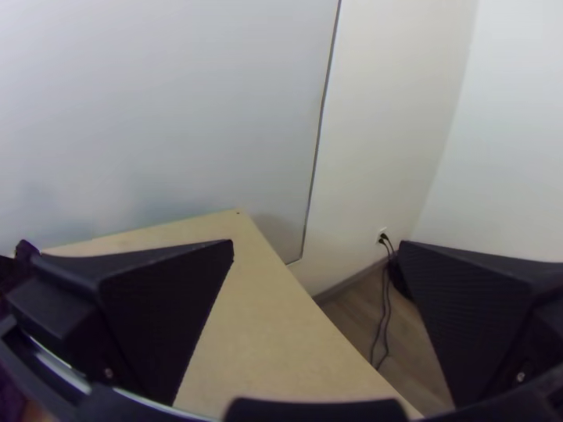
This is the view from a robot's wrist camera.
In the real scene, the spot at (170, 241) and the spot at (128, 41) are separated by 0.42 metres, point to point.
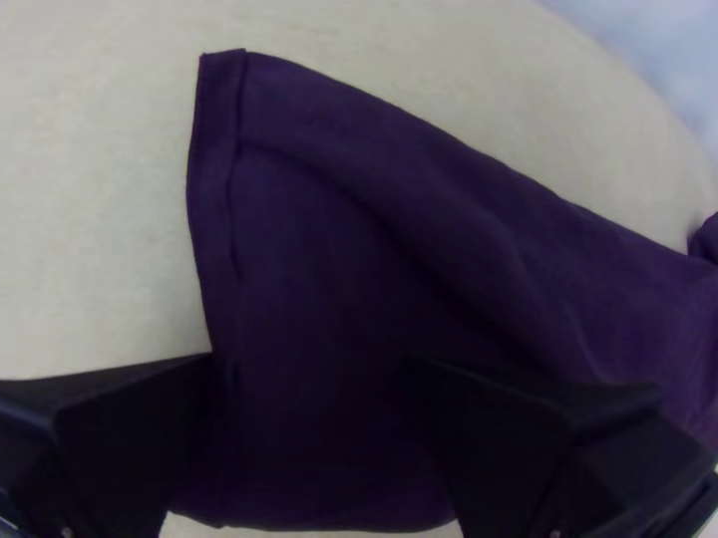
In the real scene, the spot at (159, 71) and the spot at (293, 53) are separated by 0.06 metres, point to point.
